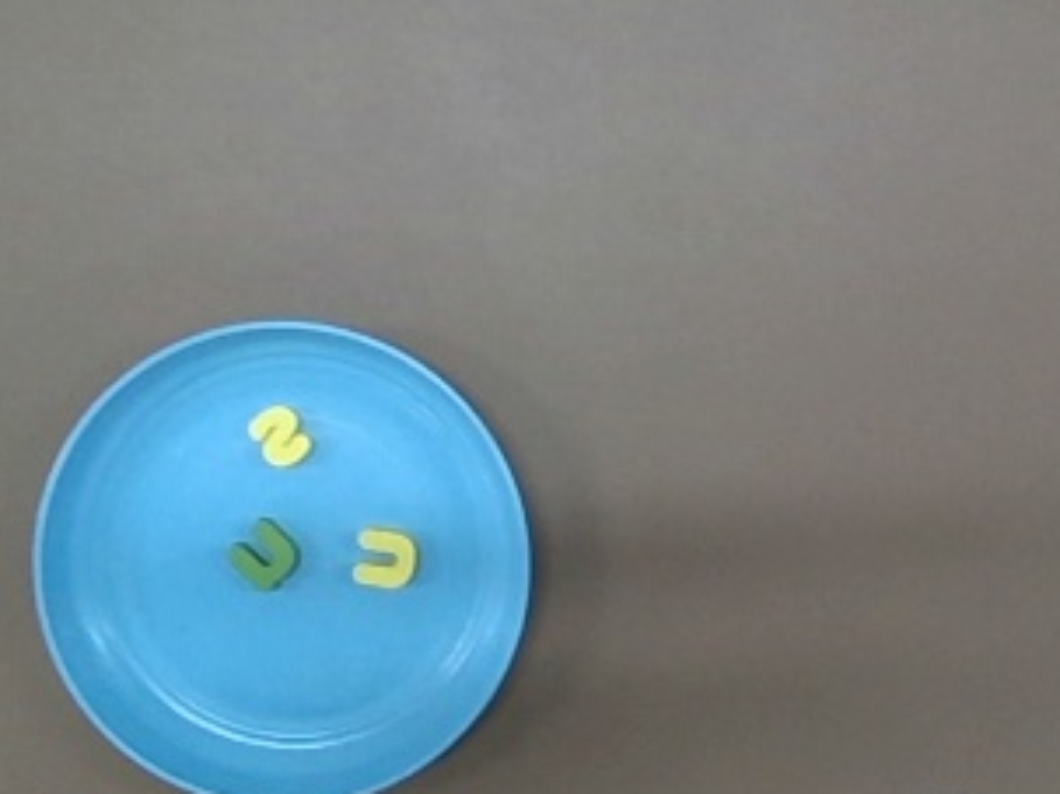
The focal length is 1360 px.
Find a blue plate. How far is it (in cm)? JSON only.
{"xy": [302, 687], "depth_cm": 56.1}
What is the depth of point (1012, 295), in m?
0.57
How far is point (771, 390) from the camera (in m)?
0.57
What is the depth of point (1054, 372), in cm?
57.1
